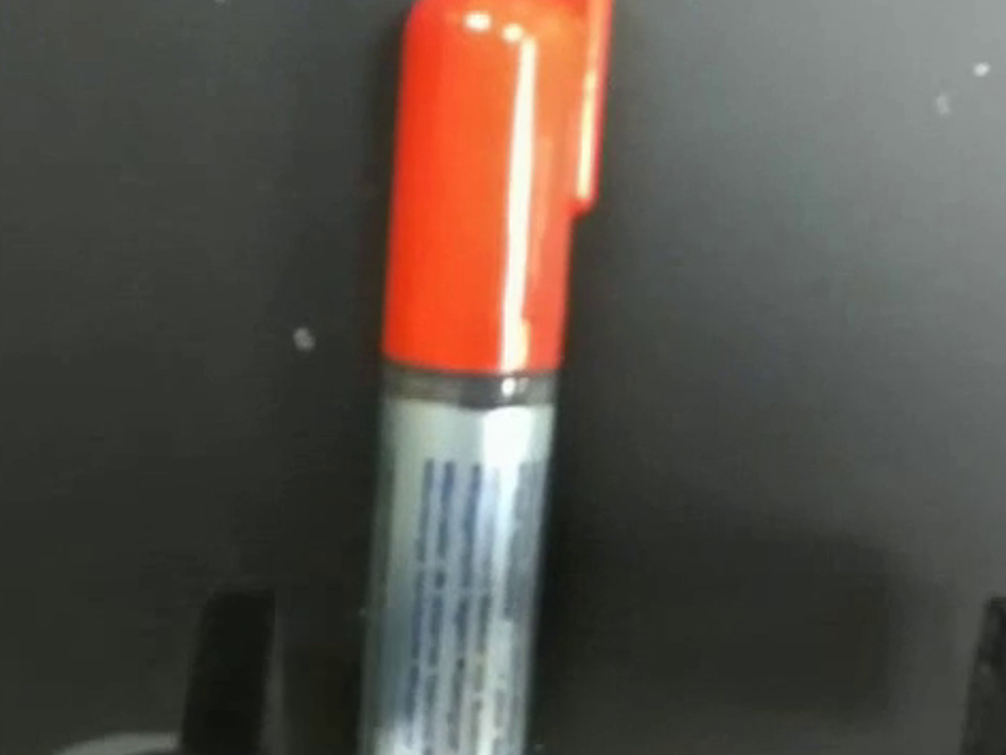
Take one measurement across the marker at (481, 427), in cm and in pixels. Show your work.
Physical size ≈ 1.7 cm
Opposite edges: (382, 419), (550, 433)
Apparent size = sqrt((550 - 382)^2 + (433 - 419)^2) = 169 px
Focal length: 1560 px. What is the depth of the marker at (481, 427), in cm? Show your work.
Distance = focal length * physical size / apparent size = 1560 * 1.7 / 169 = 15.7 cm
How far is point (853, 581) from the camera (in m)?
0.175
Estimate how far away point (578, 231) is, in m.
0.164
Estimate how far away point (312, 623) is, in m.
0.178
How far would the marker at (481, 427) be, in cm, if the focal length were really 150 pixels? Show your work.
Distance = focal length * physical size / apparent size = 150 * 1.7 / 169 = 1.5 cm
